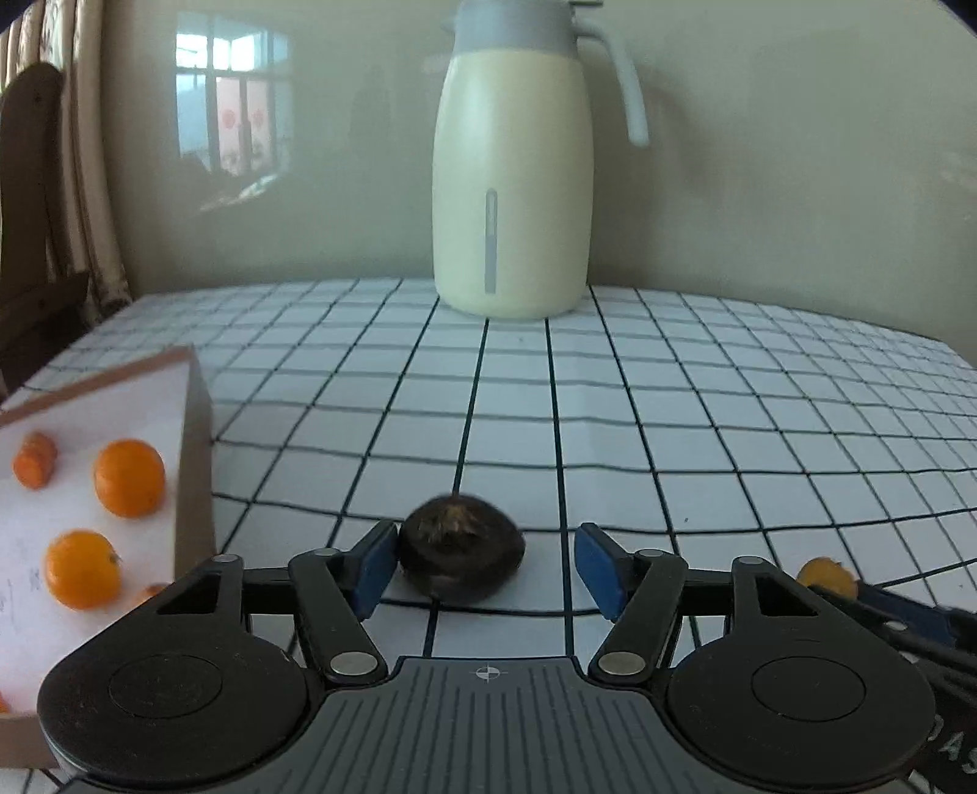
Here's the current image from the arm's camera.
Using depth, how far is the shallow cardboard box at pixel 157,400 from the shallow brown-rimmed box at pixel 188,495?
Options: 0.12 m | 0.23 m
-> 0.12 m
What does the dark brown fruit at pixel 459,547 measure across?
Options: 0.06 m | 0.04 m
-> 0.04 m
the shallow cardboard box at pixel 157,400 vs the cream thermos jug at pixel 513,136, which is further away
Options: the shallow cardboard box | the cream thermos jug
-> the cream thermos jug
